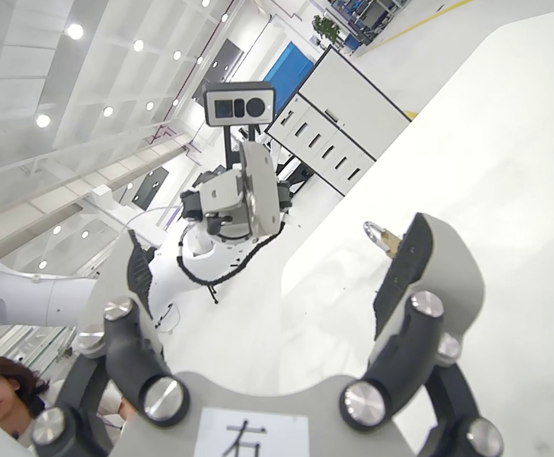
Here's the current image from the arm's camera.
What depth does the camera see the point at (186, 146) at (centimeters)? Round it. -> 563 centimeters
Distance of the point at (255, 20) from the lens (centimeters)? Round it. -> 535 centimeters
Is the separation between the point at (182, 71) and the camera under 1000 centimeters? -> yep
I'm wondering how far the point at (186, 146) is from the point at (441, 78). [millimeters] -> 4783 millimeters
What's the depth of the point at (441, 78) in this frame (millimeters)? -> 2204 millimeters
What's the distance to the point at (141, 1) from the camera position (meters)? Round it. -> 3.40 meters
